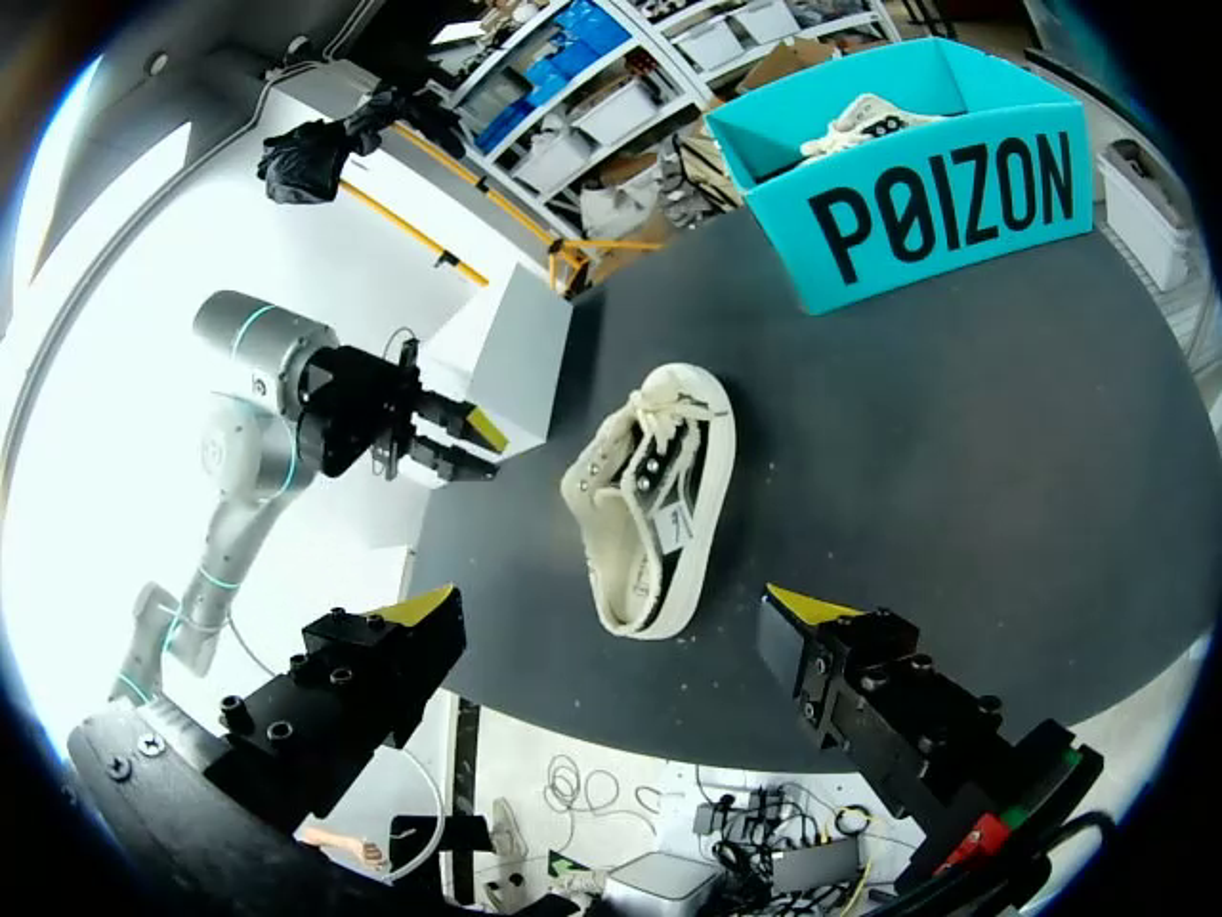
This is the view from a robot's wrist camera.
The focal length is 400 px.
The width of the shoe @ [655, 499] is 13.7 centimetres.
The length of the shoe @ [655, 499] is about 24.5 centimetres.
